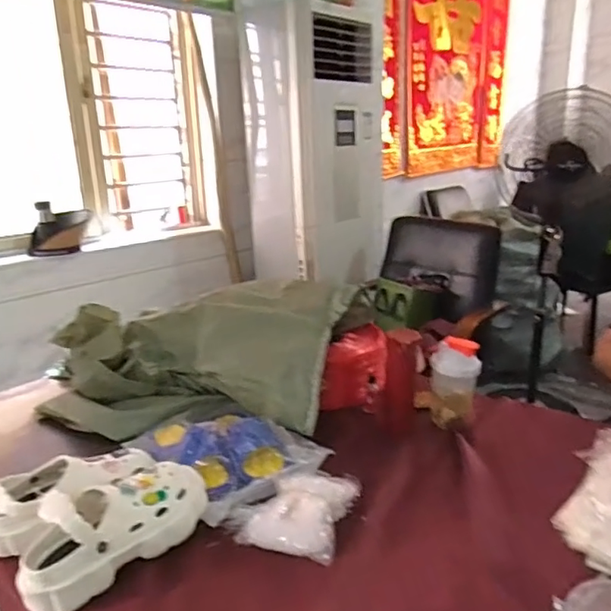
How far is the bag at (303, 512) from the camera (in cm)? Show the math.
Edges: (229, 516), (344, 516)
Actual span: about 18.0 cm
Apparent span = 344 - 229 = 115 px
Focal length: about 540 px
Distance = focal length * actual span / apparent span = 540 * 18.0 / 115 = 84.5 cm
